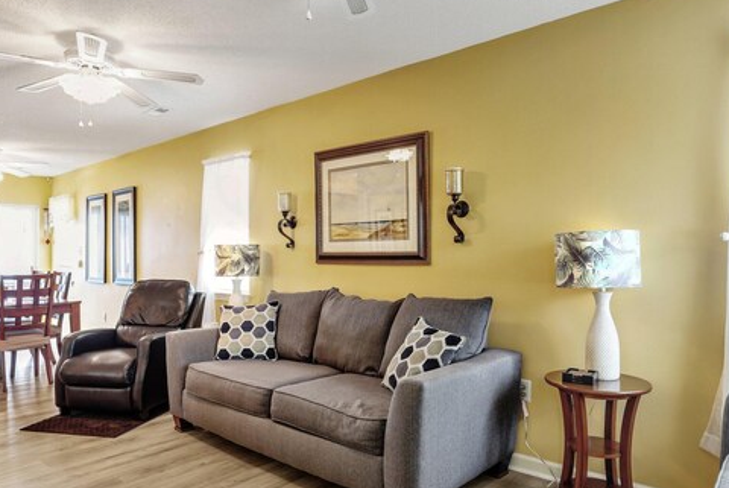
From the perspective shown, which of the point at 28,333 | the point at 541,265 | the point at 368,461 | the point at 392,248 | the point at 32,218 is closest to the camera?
the point at 368,461

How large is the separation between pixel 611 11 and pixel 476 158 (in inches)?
39.1

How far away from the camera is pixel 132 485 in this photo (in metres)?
2.63

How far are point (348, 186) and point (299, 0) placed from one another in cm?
151

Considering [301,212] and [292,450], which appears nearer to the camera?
[292,450]

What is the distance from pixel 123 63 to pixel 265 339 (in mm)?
2056

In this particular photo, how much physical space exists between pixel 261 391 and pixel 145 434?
1195 millimetres

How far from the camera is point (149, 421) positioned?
368 cm

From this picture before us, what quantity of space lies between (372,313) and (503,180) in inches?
44.1

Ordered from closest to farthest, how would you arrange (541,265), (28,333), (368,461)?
(368,461) → (541,265) → (28,333)

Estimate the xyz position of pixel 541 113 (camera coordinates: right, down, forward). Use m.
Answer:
(0.98, -0.73, 2.96)

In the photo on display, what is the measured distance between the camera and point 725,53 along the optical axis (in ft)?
8.05

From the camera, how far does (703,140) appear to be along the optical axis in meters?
2.49

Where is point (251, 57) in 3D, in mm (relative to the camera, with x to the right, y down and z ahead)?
(-726, -1189, 3266)

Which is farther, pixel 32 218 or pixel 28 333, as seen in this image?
pixel 32 218

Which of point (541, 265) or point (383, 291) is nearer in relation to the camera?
point (541, 265)

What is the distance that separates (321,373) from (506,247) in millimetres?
1333

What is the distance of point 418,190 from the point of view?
11.3ft

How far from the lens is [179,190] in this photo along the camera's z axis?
535 centimetres

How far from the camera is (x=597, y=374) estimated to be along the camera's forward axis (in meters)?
2.44

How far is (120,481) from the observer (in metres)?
2.68

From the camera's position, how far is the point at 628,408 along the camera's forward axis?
235cm

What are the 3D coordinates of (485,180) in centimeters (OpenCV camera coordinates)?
(72, -38, 316)
